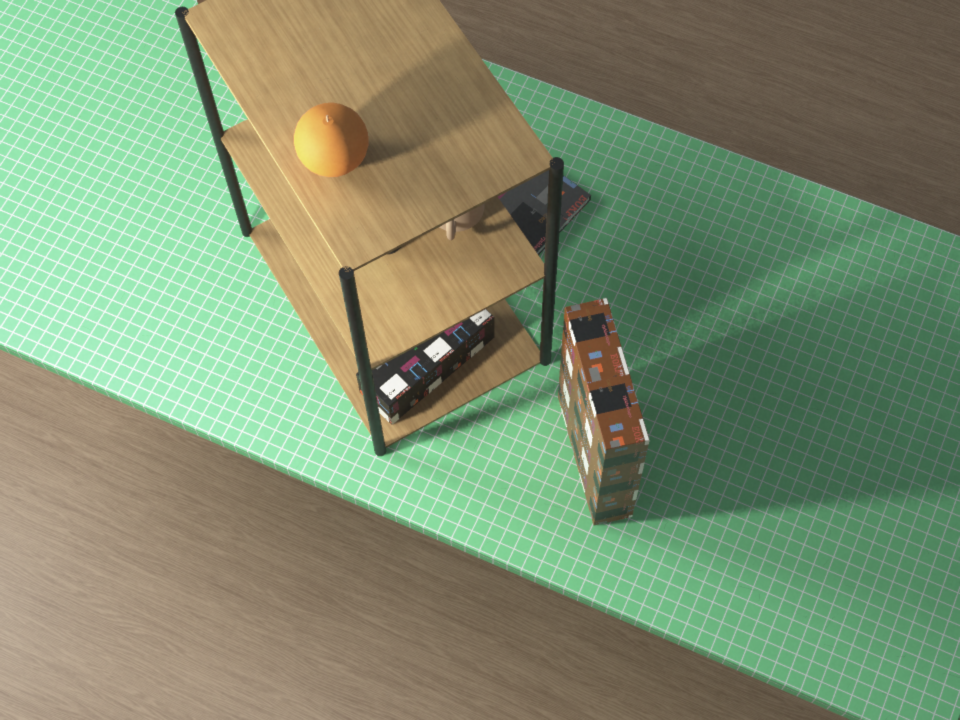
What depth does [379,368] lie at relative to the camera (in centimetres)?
222.4

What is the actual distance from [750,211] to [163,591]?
142.8cm

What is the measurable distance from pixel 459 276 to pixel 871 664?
757mm

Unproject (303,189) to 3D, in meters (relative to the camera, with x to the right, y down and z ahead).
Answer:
(-0.202, -0.195, 1.804)

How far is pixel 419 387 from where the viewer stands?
2.234 m

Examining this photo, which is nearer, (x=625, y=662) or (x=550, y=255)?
(x=550, y=255)

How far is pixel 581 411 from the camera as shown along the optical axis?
81.70 inches

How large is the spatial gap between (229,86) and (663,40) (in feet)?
6.455

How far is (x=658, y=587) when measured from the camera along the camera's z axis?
216.2 cm

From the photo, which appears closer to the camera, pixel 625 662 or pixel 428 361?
pixel 428 361

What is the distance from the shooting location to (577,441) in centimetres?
217.7

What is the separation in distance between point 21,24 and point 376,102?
3.227ft

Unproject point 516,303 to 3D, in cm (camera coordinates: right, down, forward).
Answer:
(5.4, -8.4, 234.7)

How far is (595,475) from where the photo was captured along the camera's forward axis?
2.074m

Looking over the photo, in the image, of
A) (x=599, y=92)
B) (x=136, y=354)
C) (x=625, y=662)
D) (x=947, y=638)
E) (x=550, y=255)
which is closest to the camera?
(x=550, y=255)

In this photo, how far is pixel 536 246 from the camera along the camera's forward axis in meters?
2.368

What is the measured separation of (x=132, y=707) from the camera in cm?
301.7

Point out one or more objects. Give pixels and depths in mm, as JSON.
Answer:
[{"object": "box", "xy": [428, 365], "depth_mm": 2225}]
